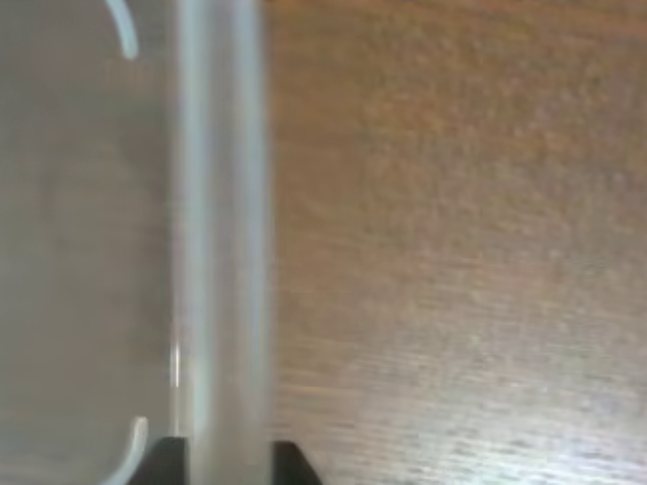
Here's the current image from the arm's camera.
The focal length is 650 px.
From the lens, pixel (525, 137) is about 0.171 metres away.
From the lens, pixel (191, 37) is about 0.155 metres away.
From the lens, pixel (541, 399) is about 0.182 metres away.
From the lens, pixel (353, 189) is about 0.166 metres away.
